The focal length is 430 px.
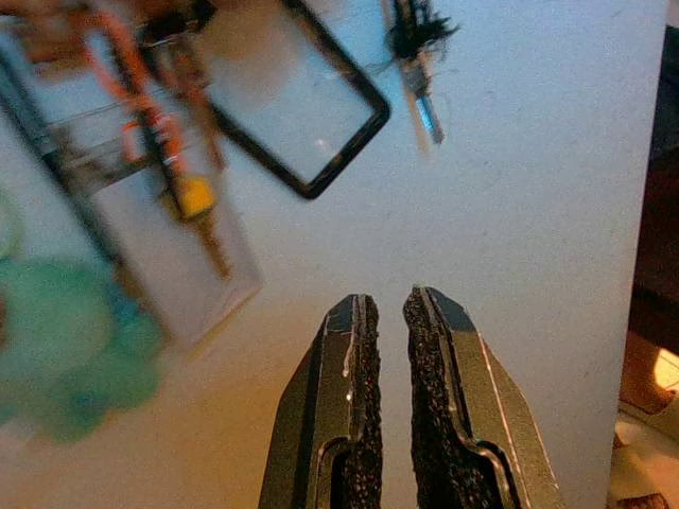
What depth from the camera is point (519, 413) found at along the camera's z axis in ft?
0.227

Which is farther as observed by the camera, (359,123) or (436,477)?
(359,123)

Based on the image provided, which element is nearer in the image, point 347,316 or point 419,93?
point 347,316

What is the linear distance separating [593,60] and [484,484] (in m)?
0.252

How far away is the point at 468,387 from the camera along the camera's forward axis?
2.84 inches

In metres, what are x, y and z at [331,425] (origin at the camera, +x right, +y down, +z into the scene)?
(-0.002, 0.028, 0.069)

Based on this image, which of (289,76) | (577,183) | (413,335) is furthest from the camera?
(577,183)

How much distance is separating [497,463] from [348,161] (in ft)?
0.558

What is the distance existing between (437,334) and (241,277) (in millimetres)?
140

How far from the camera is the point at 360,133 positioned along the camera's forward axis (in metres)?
0.210

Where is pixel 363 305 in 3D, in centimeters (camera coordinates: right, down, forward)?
(0.5, 1.2, 10.0)

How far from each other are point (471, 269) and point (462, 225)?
0.109 feet

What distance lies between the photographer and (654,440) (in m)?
0.898

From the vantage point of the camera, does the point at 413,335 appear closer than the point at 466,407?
No

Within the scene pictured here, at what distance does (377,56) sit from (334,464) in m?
0.180

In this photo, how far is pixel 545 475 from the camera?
61 mm

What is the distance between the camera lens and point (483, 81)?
0.720 feet

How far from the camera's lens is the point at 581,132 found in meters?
0.255

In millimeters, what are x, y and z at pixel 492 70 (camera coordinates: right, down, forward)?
(76, -93, 219)

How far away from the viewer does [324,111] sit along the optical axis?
0.200 meters

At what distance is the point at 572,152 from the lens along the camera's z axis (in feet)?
0.849

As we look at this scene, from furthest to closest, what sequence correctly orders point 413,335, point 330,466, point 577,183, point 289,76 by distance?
point 577,183, point 289,76, point 413,335, point 330,466
